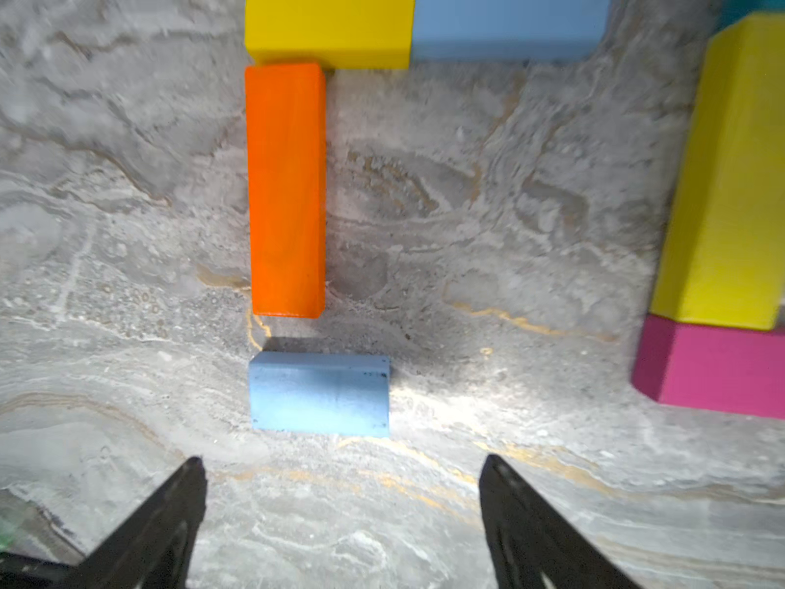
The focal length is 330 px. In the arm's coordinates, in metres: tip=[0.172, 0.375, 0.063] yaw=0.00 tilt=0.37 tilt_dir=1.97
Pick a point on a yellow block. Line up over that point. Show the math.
Yellow block: at (336, 33)
Spot straight below the gripper: (366, 406)
Error right in the picture ≈ -0.011 m
Error up in the picture ≈ 0.132 m
Picture right, in the arm's axes = (cos(yaw), sin(yaw)) = (cos(0.00), sin(0.00)) = (1.000, 0.000)
Picture up, in the arm's axes = (-sin(yaw), cos(yaw)) = (0.000, 1.000)
Move = error right * picture right + error up * picture up = -0.011 * (1.000, 0.000) + 0.132 * (0.000, 1.000) = (-0.011, 0.132) m
Target = tip + move = (0.172, 0.375) + (-0.011, 0.132) = (0.161, 0.507) m
Length of the move = sqrt((-0.011)^2 + 0.132^2) = 0.132 m
Lined up already (within 0.02 m)? 0.132 >= 0.02, so no
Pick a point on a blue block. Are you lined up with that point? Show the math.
Blue block: at (313, 393)
Spot straight below the gripper: (366, 406)
Error right in the picture ≈ -0.022 m
Error up in the picture ≈ 0.003 m
Picture right, in the arm's axes = (cos(yaw), sin(yaw)) = (cos(0.00), sin(0.00)) = (1.000, 0.000)
Picture up, in the arm's axes = (-sin(yaw), cos(yaw)) = (0.000, 1.000)
Move = error right * picture right + error up * picture up = -0.022 * (1.000, 0.000) + 0.003 * (0.000, 1.000) = (-0.022, 0.003) m
Target = tip + move = (0.172, 0.375) + (-0.022, 0.003) = (0.150, 0.378) m
Length of the move = sqrt((-0.022)^2 + 0.003^2) = 0.022 m
Lined up (within 0.02 m)? 0.022 >= 0.02, so no
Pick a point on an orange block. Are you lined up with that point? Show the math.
Orange block: at (284, 89)
Spot straight below the gripper: (366, 406)
Error right in the picture ≈ -0.032 m
Error up in the picture ≈ 0.117 m
Picture right, in the arm's axes = (cos(yaw), sin(yaw)) = (cos(0.00), sin(0.00)) = (1.000, 0.000)
Picture up, in the arm's axes = (-sin(yaw), cos(yaw)) = (0.000, 1.000)
Move = error right * picture right + error up * picture up = -0.032 * (1.000, 0.000) + 0.117 * (0.000, 1.000) = (-0.032, 0.117) m
Target = tip + move = (0.172, 0.375) + (-0.032, 0.117) = (0.140, 0.492) m
Length of the move = sqrt((-0.032)^2 + 0.117^2) = 0.121 m
Lined up (within 0.02 m)? 0.121 >= 0.02, so no
